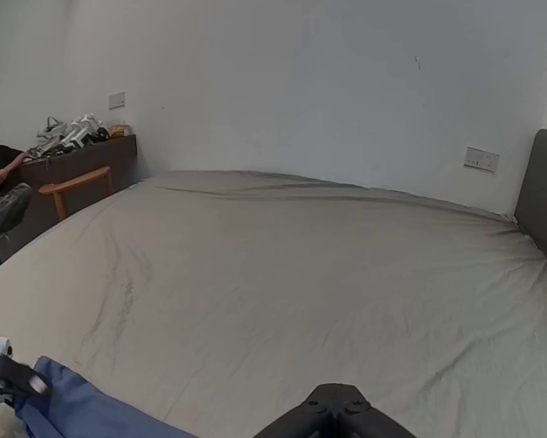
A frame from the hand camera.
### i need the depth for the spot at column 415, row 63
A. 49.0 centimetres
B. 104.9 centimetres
B

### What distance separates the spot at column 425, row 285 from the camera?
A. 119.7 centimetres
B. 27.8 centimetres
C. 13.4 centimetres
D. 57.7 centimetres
D

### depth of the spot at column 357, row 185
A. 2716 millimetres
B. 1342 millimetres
B

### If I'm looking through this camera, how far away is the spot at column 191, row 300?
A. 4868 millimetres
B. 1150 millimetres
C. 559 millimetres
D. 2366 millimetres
C

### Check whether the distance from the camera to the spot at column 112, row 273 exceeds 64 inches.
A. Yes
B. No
B

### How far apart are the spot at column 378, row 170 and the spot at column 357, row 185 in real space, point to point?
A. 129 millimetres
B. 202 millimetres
A

